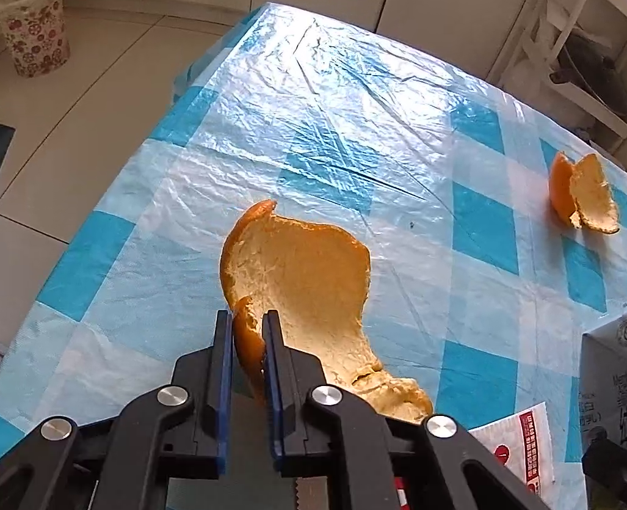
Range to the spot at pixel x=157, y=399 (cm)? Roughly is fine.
I'd say 7 cm.
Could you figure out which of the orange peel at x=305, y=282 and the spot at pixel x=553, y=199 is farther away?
The spot at pixel x=553, y=199 is more distant.
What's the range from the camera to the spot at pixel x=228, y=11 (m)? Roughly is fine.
Depth: 0.93 m.
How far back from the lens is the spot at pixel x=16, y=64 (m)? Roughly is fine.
0.69 m from the camera.
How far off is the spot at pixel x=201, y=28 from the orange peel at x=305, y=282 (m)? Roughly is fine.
Approximately 1.14 m.
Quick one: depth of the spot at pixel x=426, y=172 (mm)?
Close to 237 mm.
